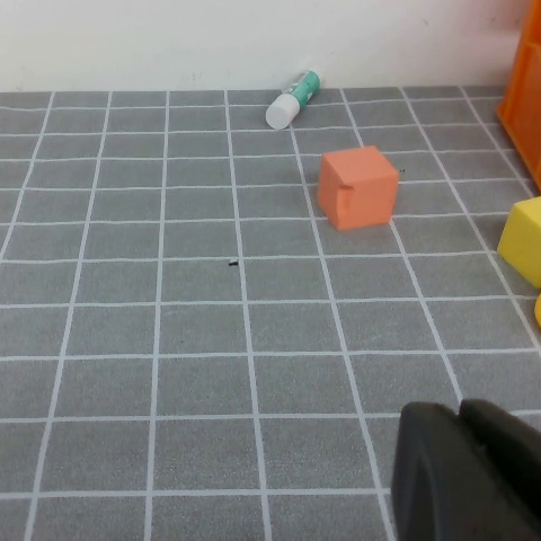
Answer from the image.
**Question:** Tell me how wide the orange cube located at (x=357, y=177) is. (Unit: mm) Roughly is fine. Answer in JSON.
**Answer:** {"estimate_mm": 51}

